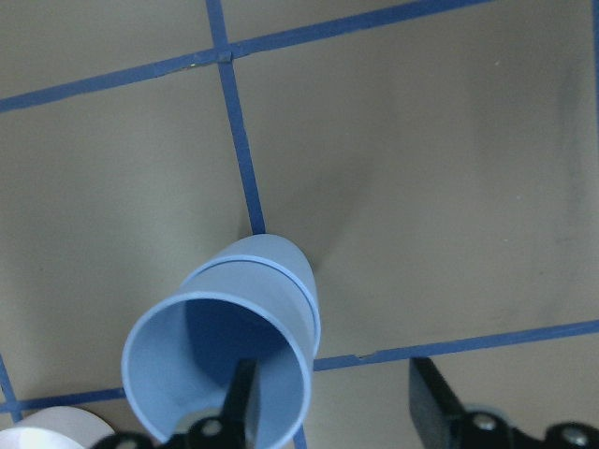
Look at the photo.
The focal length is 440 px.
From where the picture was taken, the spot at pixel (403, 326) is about 33 cm away.
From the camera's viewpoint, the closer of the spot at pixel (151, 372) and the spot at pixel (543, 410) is the spot at pixel (151, 372).
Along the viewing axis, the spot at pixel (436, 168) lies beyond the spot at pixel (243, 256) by 8 cm.
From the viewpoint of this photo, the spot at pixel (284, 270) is 23 cm away.
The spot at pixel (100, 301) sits 34 cm from the camera.
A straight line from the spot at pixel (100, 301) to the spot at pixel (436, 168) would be 27 cm long.
